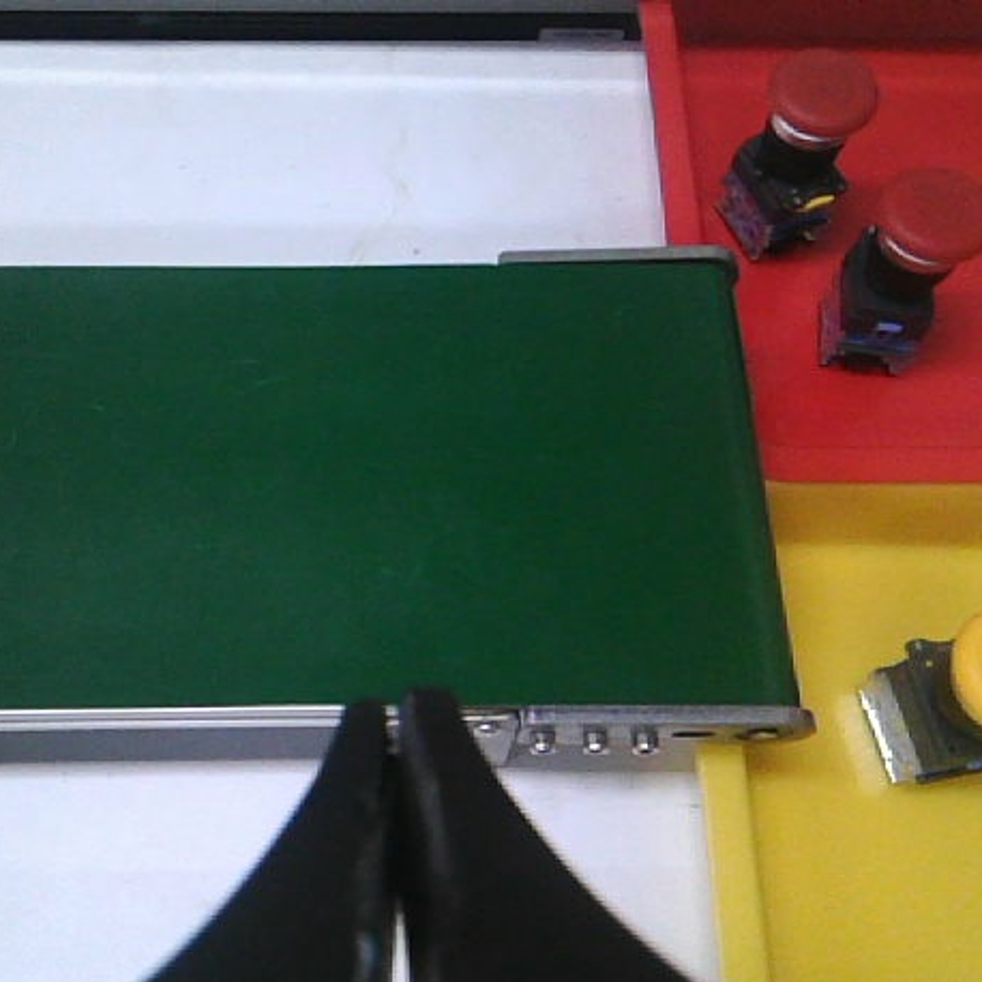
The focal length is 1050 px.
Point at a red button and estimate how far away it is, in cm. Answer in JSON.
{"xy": [824, 95], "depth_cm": 37.1}
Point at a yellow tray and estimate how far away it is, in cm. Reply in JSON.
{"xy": [882, 905], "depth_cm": 33.0}
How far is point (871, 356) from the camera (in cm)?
39.8
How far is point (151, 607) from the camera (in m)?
0.304
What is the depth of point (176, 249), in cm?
44.3
